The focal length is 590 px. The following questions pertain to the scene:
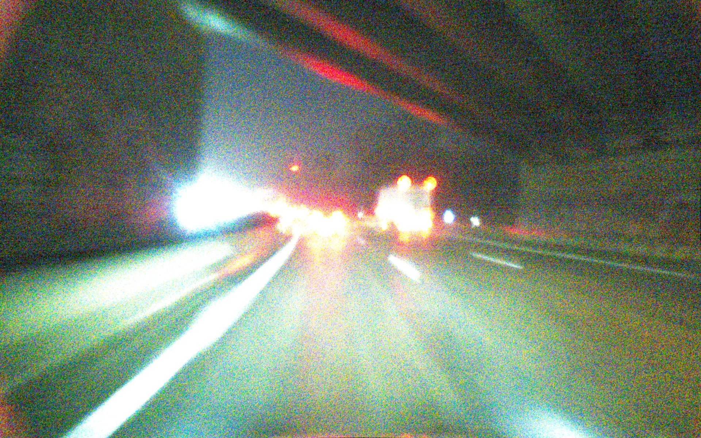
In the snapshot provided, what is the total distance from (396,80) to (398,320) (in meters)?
16.5

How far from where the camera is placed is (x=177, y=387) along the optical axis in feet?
17.4

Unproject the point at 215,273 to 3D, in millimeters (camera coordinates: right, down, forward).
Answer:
(-3349, 1322, 13996)

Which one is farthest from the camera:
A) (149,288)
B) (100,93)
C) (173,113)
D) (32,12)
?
(173,113)

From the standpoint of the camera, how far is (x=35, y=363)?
5438mm

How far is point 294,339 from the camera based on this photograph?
23.5 feet

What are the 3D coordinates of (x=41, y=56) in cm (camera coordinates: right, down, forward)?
(-365, -176, 684)

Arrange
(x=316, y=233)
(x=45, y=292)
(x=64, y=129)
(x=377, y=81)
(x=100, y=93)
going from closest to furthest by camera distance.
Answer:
(x=45, y=292) → (x=64, y=129) → (x=100, y=93) → (x=377, y=81) → (x=316, y=233)

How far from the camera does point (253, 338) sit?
7.22 m

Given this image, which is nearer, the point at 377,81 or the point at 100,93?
the point at 100,93

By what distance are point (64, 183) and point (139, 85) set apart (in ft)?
10.3

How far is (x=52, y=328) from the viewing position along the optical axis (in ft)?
19.8

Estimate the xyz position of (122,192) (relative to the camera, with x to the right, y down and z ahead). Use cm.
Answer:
(-382, -36, 962)

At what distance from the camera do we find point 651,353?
656cm

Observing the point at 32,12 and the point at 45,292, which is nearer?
the point at 45,292

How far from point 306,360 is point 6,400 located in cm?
272

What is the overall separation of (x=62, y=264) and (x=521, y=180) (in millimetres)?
38969

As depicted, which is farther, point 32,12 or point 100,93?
point 100,93

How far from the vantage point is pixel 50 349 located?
5.87 metres

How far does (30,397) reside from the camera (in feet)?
16.2

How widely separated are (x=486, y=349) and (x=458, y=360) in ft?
1.83

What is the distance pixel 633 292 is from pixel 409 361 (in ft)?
25.7

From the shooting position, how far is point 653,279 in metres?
14.5
